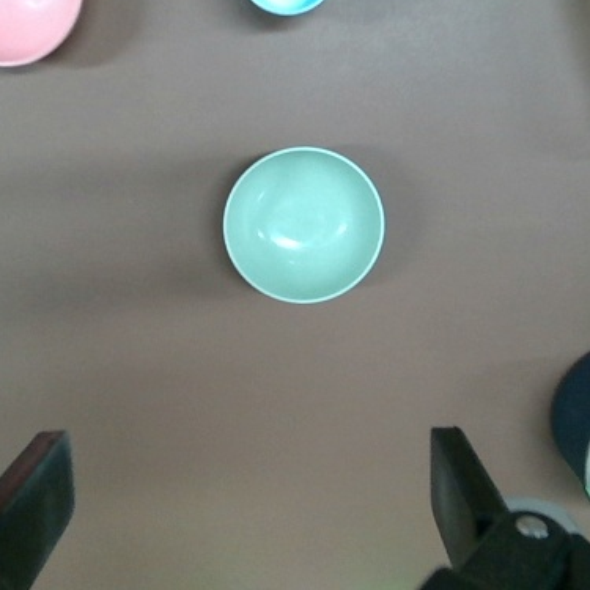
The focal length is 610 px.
The green bowl has a width of 5.5 inches.
